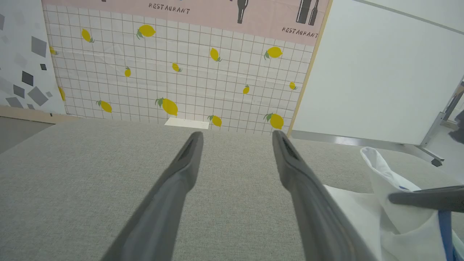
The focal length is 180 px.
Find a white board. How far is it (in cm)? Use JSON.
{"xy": [385, 76], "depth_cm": 109.4}
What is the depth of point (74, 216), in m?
0.205
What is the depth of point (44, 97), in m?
0.937
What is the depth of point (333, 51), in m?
1.022
